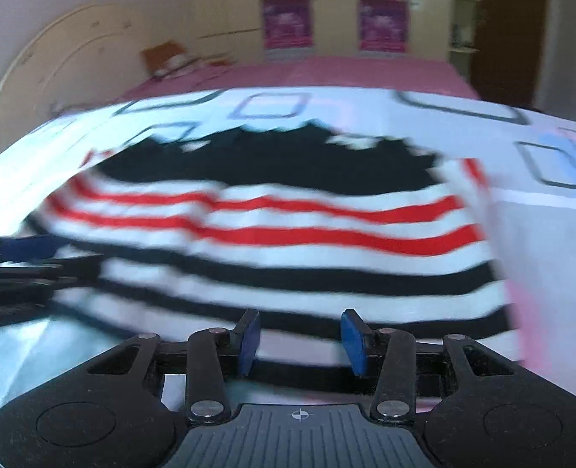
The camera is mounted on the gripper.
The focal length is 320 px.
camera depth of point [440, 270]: 18.7 cm
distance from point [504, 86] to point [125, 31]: 296.6 cm
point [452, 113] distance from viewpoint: 40.2 cm
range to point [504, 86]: 213.2 cm
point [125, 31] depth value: 130.7 cm
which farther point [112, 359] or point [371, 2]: point [371, 2]
